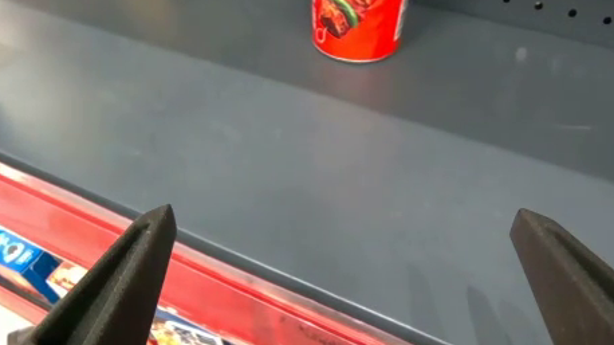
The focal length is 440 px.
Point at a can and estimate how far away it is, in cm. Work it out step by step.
Position in the image: (358, 19)
Edge pixels: (313, 28), (401, 28)
Size in pixels = 401 - 313 = 88 px
True size ≈ 5.7 cm
Depth = focal length * true size / size in pixels = 440 * 5.7 / 88 = 28.5 cm
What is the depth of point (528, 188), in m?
0.22
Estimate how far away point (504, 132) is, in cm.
24.8
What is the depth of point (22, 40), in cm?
29.5
